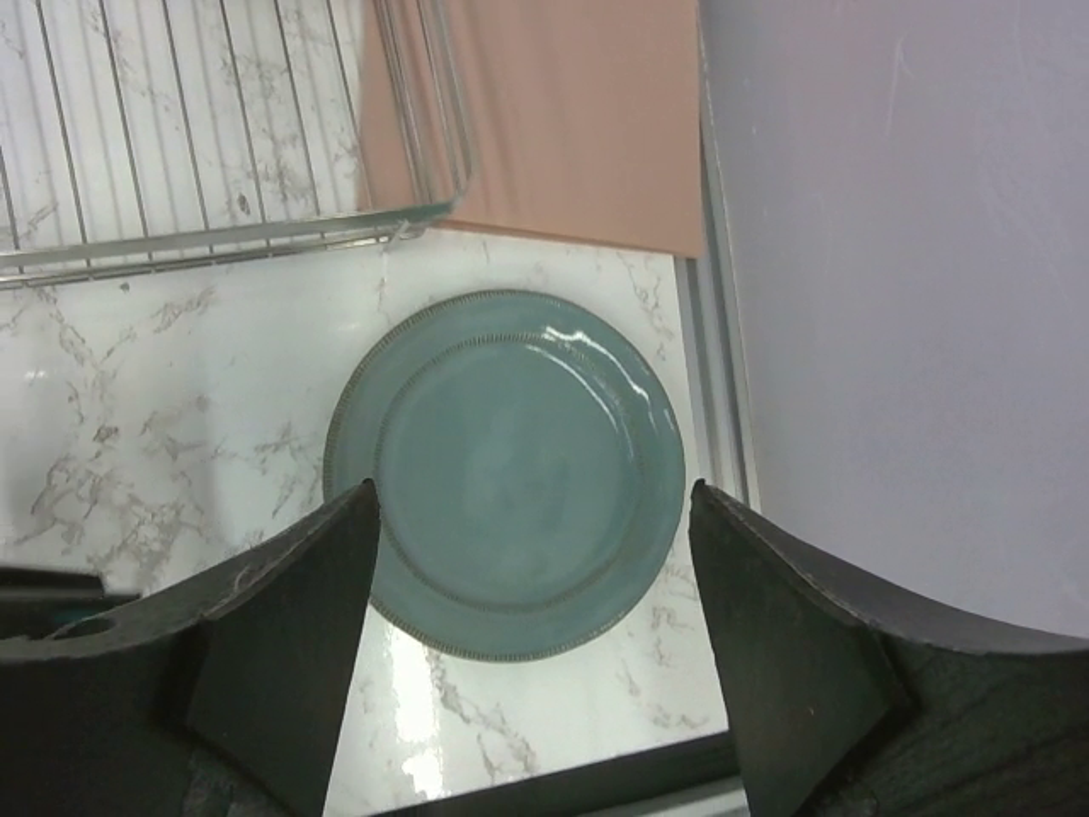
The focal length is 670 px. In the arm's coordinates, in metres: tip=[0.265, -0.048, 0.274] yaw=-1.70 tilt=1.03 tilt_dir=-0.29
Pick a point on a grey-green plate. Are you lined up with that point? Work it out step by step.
Grey-green plate: at (504, 417)
Where the gripper would land if lowered straight down: (426, 507)
Gap right in the picture: about 0.045 m
Gap up in the picture: about 0.054 m
Picture right, in the arm's axes = (cos(yaw), sin(yaw)) = (cos(-1.70), sin(-1.70)) = (-0.129, -0.992)
Picture up, in the arm's axes = (-sin(yaw), cos(yaw)) = (0.992, -0.129)
Move = gap right * picture right + gap up * picture up = 0.045 * (-0.129, -0.992) + 0.054 * (0.992, -0.129) = (0.048, -0.052) m
New position = tip + move = (0.265, -0.048) + (0.048, -0.052) = (0.313, -0.100) m
Length of the move = sqrt(0.048^2 + (-0.052)^2) = 0.071 m
Lined up (within 0.02 m)? 0.071 >= 0.02, so no
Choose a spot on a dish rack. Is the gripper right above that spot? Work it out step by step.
Dish rack: at (179, 131)
Where the gripper would land if lowered straight down: (426, 507)
Gap right in the picture: about -0.148 m
Gap up in the picture: about 0.216 m
Picture right, in the arm's axes = (cos(yaw), sin(yaw)) = (cos(-1.70), sin(-1.70)) = (-0.129, -0.992)
Picture up, in the arm's axes = (-sin(yaw), cos(yaw)) = (0.992, -0.129)
Move = gap right * picture right + gap up * picture up = -0.148 * (-0.129, -0.992) + 0.216 * (0.992, -0.129) = (0.233, 0.119) m
New position = tip + move = (0.265, -0.048) + (0.233, 0.119) = (0.498, 0.071) m
Length of the move = sqrt(0.233^2 + 0.119^2) = 0.262 m
Lined up (within 0.02 m)? 0.262 >= 0.02, so no
